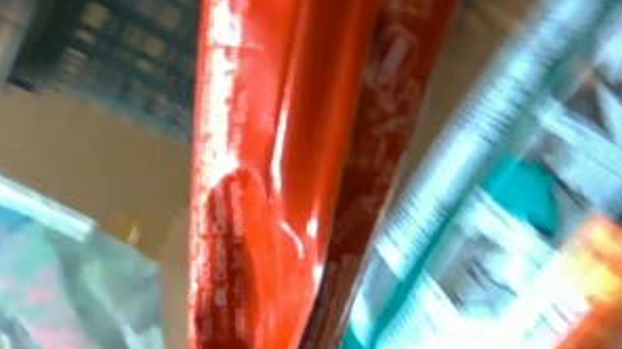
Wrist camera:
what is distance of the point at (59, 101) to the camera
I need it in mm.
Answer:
about 918 mm
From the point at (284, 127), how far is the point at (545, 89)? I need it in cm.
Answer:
about 29 cm
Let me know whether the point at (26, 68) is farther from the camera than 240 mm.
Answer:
yes
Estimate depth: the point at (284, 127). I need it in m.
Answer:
about 0.07 m
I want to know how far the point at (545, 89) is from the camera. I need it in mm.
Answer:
about 333 mm
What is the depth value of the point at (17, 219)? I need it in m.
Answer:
about 0.96 m
